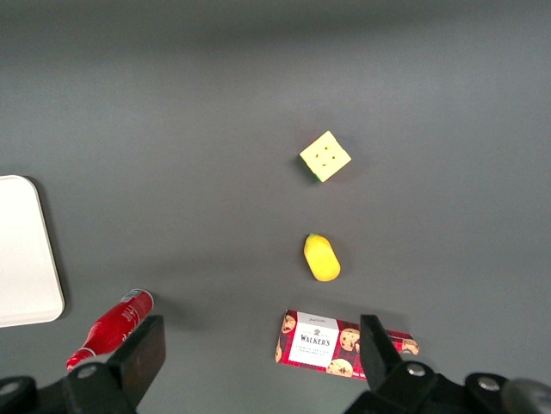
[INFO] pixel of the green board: no green board in this image
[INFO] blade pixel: not visible
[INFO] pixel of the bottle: <113, 330>
